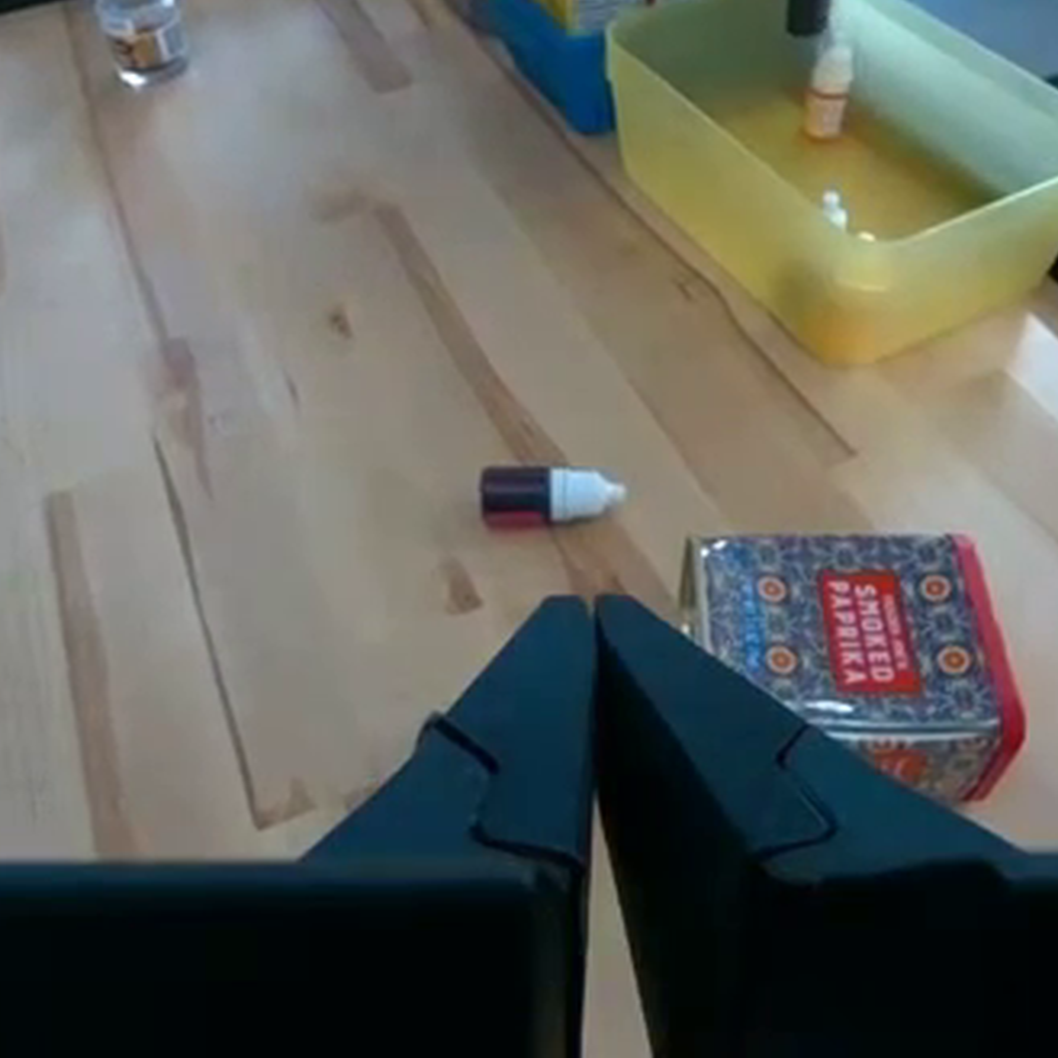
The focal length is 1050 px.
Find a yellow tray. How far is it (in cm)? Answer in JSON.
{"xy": [959, 123], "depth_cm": 44.8}
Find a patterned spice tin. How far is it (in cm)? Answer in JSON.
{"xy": [847, 619], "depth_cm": 28.2}
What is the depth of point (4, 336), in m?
0.44
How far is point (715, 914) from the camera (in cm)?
6.9
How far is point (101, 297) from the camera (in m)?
0.46
